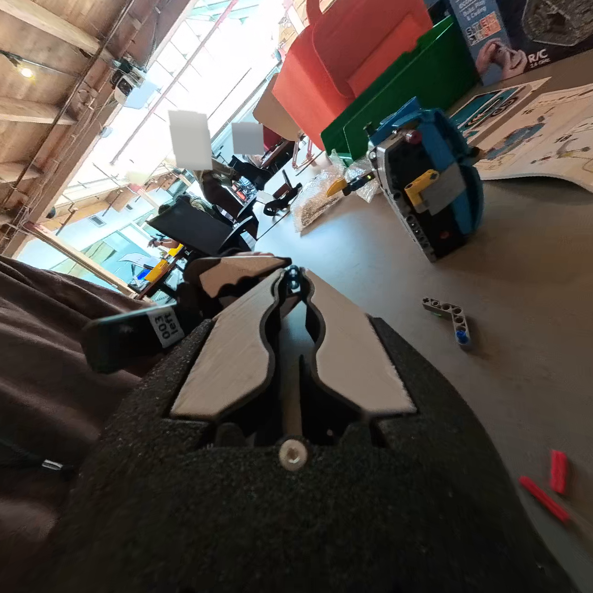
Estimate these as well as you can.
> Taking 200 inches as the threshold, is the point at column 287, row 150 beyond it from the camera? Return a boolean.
False
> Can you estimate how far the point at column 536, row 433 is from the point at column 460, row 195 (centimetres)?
16.8 centimetres
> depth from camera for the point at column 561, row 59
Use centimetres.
31.1 centimetres
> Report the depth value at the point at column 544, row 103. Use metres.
0.274 metres
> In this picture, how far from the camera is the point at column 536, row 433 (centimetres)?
11.9 centimetres
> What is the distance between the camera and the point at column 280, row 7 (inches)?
177.8 inches
